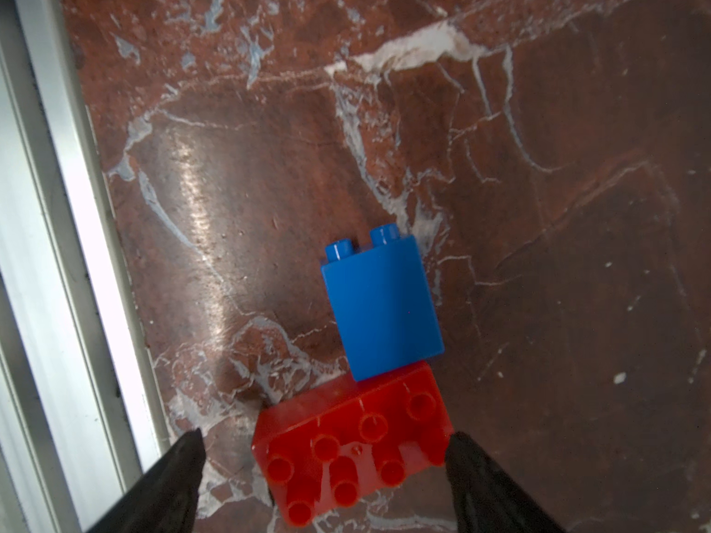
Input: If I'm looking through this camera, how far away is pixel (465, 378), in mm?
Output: 127 millimeters.
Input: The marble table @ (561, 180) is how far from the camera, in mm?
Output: 122 millimeters.
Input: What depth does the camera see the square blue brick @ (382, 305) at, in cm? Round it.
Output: 10 centimeters.
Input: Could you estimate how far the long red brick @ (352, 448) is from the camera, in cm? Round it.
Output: 10 centimeters.
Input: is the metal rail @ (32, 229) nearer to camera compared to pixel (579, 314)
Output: Yes.
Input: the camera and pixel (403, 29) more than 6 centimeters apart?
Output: Yes.
